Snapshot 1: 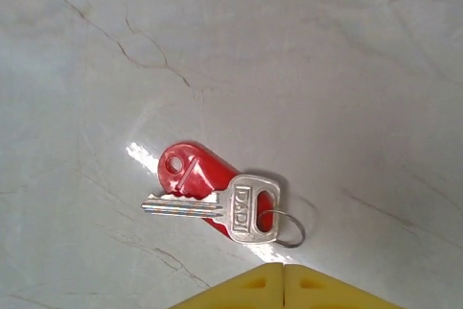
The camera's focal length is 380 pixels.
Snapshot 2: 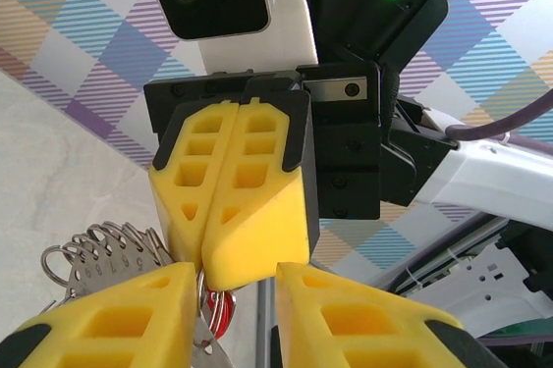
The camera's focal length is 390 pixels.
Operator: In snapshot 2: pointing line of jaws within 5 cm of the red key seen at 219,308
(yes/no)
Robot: Yes.
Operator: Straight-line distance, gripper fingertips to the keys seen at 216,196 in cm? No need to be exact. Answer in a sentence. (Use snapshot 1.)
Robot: Measured at the fingertips, my distance to the keys seen at 216,196 is 5 cm.
